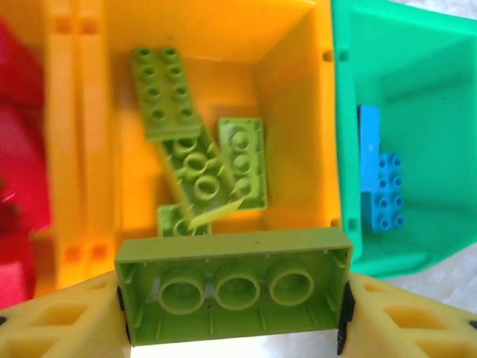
The estimated length of the lime-green studded plastic brick near (262, 283) is 6.1 cm.
The real-world distance between the lime green brick near (171, 117) and the blue lego near (368, 115) is approximately 14.2 cm.
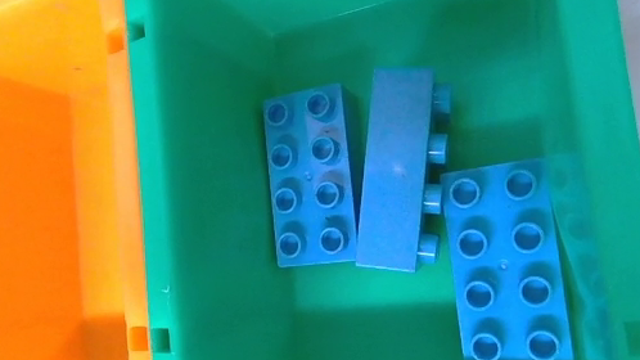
The estimated length of the long light blue lego near (307, 142) is 6.2 cm.
The real-world distance between the blue brick near (513, 319) and the long light blue lego near (307, 142) is approximately 9.1 cm.
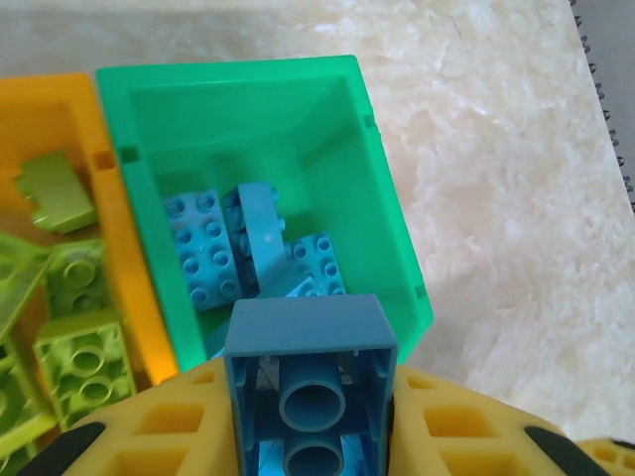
The real-world distance between the blue brick near (312, 361) and the lime-green studded plastic brick near (50, 182) is approximately 15.9 cm.
